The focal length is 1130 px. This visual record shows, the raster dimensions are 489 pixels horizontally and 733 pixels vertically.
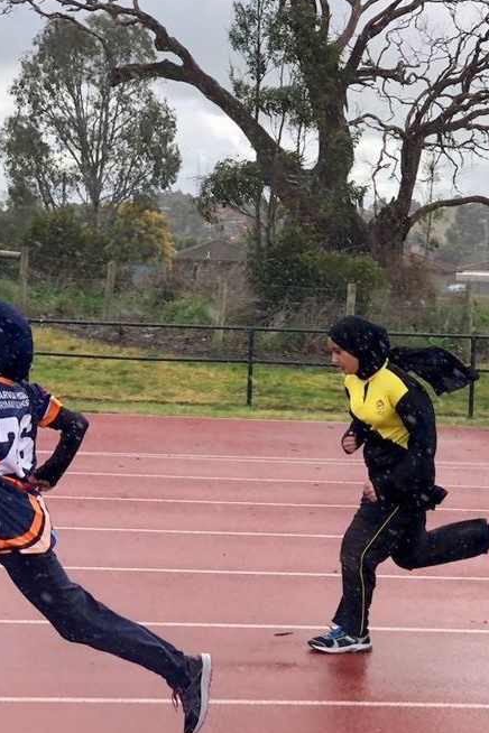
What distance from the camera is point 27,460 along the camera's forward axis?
163 inches

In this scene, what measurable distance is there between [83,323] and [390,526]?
10.7 metres

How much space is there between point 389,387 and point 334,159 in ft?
66.4

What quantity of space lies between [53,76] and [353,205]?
2614 centimetres

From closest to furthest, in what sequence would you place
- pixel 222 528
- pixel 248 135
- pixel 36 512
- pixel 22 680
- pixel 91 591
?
pixel 36 512 → pixel 22 680 → pixel 91 591 → pixel 222 528 → pixel 248 135

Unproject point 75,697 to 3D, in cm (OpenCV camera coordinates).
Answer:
(-73, 143, 489)

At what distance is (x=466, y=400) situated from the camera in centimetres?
1851

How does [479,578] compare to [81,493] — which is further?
[81,493]

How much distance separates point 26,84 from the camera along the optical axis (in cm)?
4784

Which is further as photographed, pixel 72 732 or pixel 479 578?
pixel 479 578

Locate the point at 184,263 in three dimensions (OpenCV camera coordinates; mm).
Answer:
(-1400, -2395, 26359)

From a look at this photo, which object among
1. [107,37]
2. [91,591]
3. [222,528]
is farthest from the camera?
[107,37]

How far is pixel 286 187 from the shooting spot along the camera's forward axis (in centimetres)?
2498

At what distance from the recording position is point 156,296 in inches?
955

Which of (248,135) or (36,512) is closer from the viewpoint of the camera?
(36,512)

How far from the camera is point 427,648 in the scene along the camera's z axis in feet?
19.0

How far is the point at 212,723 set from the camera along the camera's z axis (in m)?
4.66

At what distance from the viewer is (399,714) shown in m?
4.82

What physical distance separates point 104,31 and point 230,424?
35696 mm

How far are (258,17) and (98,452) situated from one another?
49.4 ft

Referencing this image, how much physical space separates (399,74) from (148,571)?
21347 mm

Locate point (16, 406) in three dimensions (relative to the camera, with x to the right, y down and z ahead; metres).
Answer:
(-0.82, 0.14, 4.05)

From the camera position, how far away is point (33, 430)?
4.17 metres
